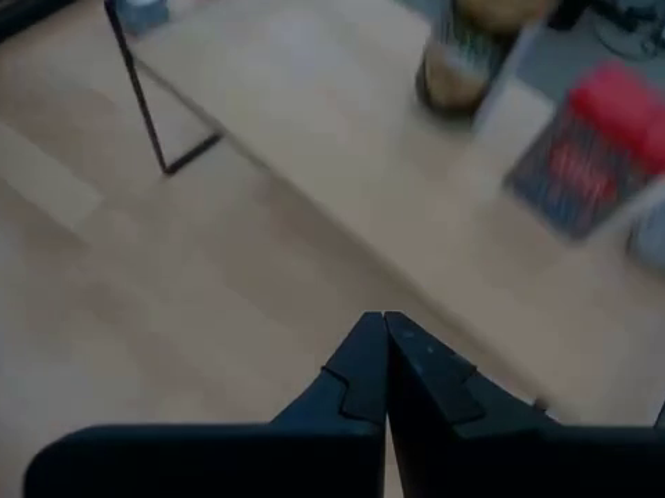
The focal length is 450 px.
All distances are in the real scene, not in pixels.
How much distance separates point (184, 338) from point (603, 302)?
12.11 inches

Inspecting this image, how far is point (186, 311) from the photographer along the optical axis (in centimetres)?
38.3

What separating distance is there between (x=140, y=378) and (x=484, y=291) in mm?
268

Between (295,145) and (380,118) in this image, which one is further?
(380,118)

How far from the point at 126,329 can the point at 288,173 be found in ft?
0.658

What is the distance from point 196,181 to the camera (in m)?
0.442

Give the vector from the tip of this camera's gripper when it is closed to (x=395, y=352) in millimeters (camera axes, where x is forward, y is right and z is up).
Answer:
(-26, -1, 0)

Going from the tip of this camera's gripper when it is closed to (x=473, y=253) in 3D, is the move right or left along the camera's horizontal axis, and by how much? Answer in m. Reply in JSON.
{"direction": "right", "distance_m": 0.074}

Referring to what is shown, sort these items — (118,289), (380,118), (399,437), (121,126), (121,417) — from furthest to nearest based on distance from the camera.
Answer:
(121,126)
(118,289)
(121,417)
(380,118)
(399,437)

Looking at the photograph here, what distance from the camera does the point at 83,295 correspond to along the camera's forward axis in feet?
1.240

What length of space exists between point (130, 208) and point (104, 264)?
6.0 centimetres

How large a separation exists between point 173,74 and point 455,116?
0.647 feet

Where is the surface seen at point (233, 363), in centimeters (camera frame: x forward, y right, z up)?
(36.8, -8.1, -9.3)

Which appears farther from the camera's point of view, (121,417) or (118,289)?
(118,289)

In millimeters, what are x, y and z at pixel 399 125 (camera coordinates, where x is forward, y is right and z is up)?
(314, 47, 87)

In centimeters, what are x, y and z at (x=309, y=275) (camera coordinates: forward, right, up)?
(41.2, -2.1, -2.5)

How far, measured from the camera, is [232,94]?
306 mm

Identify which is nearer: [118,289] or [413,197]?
[413,197]

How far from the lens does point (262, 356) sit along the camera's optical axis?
37.4cm

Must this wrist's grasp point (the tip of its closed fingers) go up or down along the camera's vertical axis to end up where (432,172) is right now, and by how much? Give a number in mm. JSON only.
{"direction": "up", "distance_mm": 70}

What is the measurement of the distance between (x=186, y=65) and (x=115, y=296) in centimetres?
19.8

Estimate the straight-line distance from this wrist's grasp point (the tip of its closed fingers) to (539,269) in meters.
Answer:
0.203

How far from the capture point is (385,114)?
31.7 centimetres

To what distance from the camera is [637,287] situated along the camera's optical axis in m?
0.279

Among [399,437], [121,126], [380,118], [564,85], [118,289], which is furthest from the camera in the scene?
[564,85]

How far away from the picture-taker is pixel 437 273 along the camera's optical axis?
26.5cm

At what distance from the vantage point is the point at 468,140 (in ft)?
1.036
